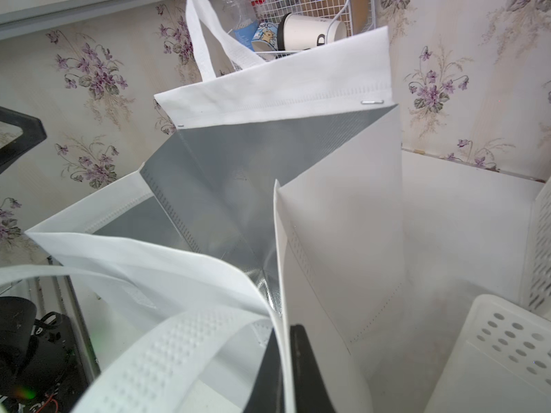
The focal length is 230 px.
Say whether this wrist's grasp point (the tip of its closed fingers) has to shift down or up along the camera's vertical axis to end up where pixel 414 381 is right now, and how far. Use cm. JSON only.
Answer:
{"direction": "down", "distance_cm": 14.1}

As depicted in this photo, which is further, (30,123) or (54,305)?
(54,305)

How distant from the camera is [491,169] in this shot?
1.621ft

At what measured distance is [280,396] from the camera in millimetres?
63

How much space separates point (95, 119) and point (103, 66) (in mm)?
111

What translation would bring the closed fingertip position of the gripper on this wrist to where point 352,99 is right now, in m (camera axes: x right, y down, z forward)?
(0.039, -0.106, 0.033)

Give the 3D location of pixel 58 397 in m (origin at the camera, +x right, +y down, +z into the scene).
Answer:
(-0.303, 0.248, 0.336)

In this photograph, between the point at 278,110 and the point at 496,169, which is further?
the point at 496,169

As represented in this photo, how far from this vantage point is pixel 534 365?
225 millimetres

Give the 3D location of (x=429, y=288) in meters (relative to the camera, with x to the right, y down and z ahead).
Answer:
(0.227, 0.113, 0.333)

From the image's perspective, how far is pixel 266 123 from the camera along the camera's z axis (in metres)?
0.173

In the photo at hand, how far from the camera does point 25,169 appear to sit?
0.503m

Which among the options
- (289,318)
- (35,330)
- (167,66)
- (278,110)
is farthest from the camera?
(167,66)

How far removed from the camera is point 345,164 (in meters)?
0.119

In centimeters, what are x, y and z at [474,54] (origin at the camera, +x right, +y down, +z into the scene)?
(38.1, -27.2, 42.7)

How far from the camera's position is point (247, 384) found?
0.565ft

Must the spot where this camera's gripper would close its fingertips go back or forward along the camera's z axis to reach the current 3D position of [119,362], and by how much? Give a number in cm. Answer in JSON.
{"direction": "back", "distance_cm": 2.9}

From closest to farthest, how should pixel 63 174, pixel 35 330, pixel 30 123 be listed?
pixel 30 123 < pixel 35 330 < pixel 63 174

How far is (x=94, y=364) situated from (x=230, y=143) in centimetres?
39.9

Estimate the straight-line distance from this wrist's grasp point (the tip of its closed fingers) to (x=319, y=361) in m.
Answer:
0.027

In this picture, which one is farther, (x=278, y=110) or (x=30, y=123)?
(x=30, y=123)

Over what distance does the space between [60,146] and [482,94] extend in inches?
35.37

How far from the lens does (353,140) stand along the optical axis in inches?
4.53

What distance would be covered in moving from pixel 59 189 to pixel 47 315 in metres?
0.265

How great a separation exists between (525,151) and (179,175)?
0.638m

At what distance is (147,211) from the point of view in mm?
227

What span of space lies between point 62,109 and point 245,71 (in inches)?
22.86
